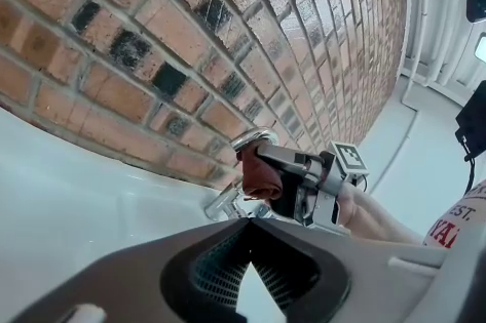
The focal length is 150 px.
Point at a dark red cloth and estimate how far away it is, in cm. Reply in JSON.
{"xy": [262, 184], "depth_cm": 21.7}
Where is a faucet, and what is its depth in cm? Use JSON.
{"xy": [223, 204], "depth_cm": 36.5}
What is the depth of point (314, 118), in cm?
53.2
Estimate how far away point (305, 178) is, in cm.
23.7
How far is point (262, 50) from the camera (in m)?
0.27
